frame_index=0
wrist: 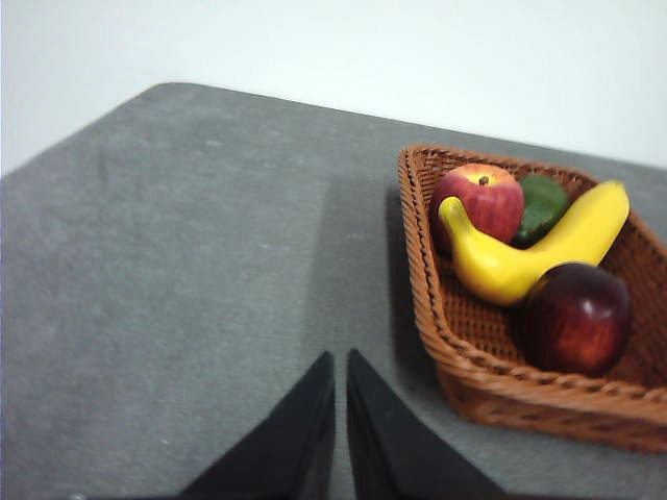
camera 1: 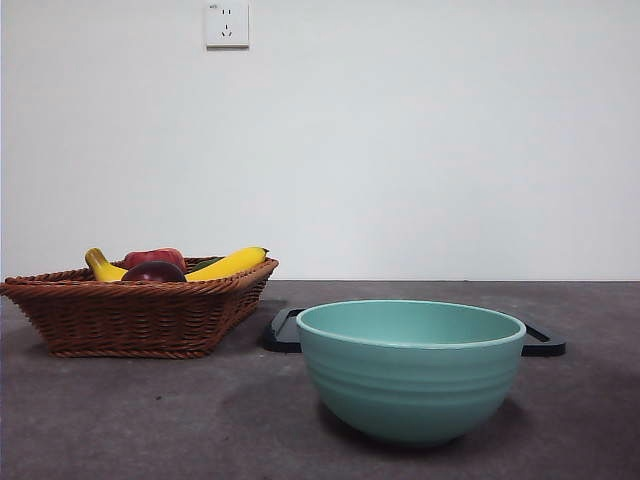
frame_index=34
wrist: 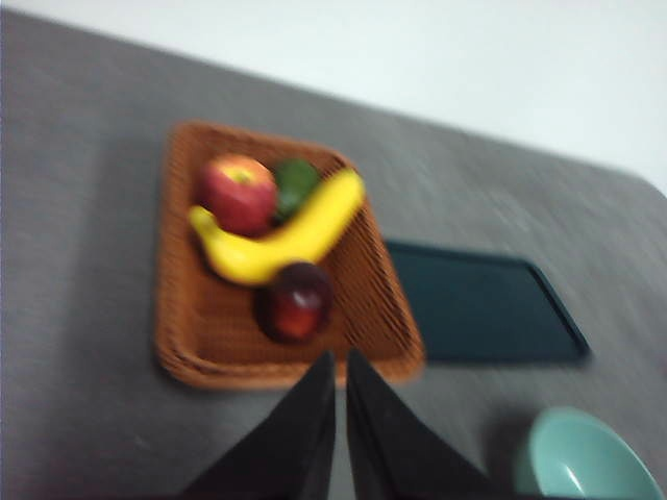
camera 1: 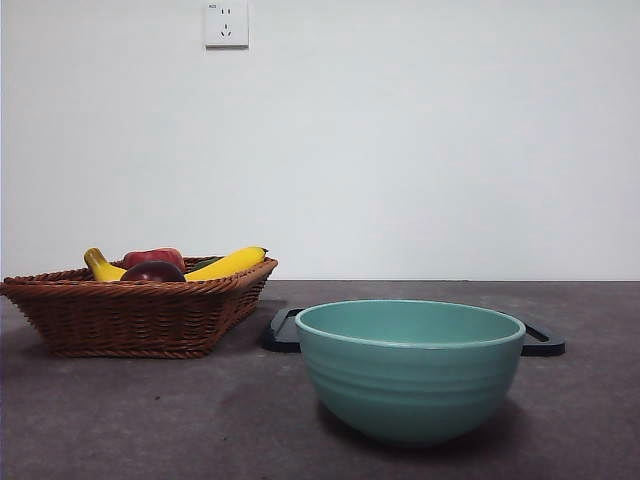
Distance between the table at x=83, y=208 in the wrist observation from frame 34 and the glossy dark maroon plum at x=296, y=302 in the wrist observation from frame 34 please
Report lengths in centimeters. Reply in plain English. 21.5 centimetres or so.
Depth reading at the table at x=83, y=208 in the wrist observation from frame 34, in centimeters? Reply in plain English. Somewhere near 41.6 centimetres.
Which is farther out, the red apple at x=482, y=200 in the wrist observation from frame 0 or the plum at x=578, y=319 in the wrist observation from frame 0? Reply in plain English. the red apple
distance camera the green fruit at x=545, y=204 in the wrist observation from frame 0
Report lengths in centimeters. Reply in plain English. I'd estimate 38.5 centimetres.
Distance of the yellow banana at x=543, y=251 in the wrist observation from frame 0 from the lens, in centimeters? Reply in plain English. Its depth is about 32.9 centimetres.
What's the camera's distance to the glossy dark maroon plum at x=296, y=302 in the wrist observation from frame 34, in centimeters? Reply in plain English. Approximately 35.2 centimetres.
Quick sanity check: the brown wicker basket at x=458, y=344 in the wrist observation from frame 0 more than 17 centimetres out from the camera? Yes
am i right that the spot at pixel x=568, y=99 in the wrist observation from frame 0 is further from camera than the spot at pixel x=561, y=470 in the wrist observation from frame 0 Yes
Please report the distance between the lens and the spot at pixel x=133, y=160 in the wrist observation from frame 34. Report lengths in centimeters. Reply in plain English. About 48.1 centimetres from the camera.
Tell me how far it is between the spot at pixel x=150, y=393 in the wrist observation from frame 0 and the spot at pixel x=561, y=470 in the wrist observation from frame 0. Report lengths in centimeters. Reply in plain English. ~21.2 centimetres
